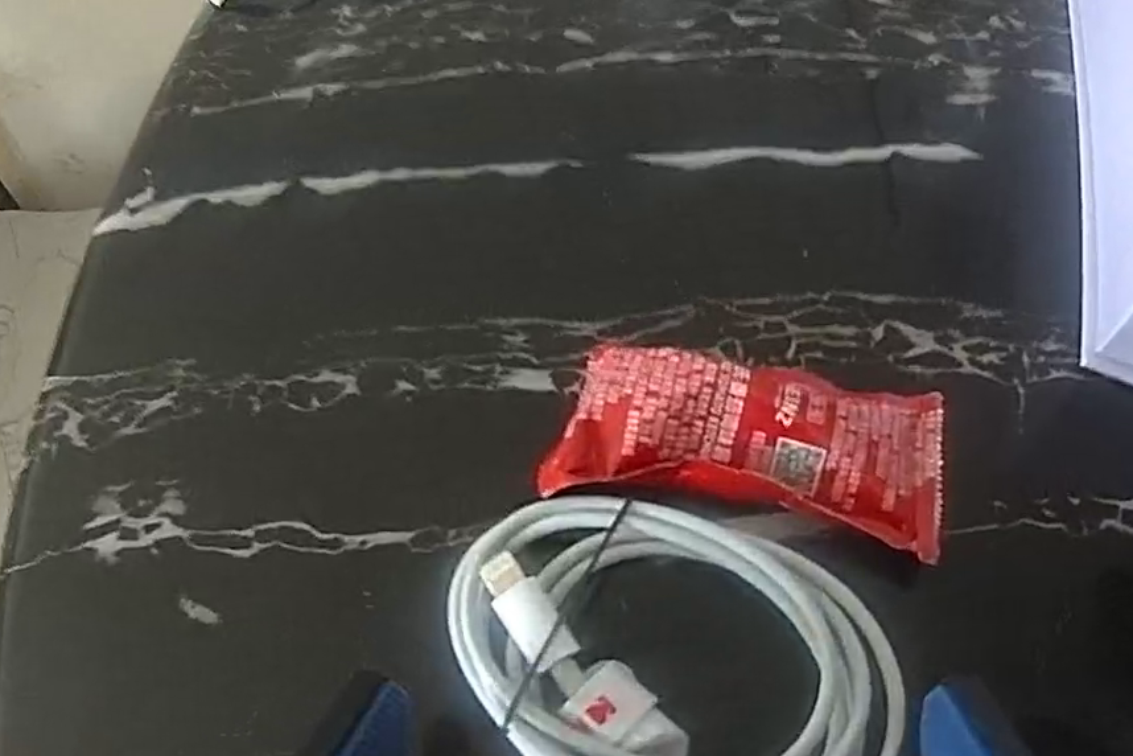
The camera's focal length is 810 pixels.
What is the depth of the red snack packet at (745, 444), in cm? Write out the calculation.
True size ~ 7.0 cm
Edge pixels: (574, 415), (941, 479)
Size in pixels = sqrt((941 - 574)**2 + (479 - 415)**2) = 373 px
Distance = focal length * true size / size in pixels = 810 * 7.0 / 373 = 15.2 cm
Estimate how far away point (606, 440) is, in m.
0.145
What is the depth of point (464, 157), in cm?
19.0
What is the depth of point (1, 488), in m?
0.440
